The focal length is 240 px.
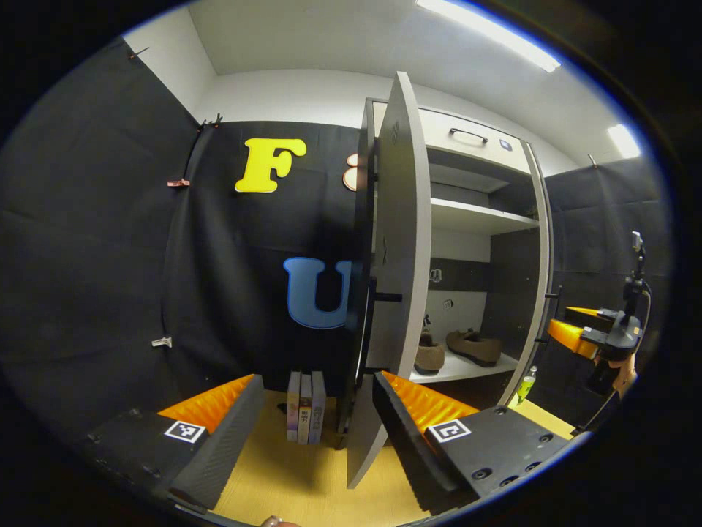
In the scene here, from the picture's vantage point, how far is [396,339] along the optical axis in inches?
9.47

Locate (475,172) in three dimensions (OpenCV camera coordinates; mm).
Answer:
(389, -309, 589)

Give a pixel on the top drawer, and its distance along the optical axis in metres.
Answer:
(472,139), 0.496 metres

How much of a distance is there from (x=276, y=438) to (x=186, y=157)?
1.280m

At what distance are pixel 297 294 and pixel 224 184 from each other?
631mm

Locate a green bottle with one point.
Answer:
(527, 384)

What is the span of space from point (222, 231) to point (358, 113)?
1059 mm

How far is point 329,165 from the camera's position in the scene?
1.021 meters

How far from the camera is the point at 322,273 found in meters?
0.992

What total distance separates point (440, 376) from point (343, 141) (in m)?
1.185

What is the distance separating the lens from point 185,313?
2.394 ft

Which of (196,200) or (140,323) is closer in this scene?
(140,323)

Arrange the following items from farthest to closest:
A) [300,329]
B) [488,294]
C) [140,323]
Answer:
[300,329] > [488,294] > [140,323]

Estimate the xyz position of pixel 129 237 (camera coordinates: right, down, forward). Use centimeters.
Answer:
(-67.7, -9.8, 47.4)

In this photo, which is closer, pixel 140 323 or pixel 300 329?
pixel 140 323

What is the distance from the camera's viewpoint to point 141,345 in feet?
1.620

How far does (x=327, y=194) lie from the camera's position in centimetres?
100.7

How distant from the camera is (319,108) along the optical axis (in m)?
1.050

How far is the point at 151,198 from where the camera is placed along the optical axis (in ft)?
1.866
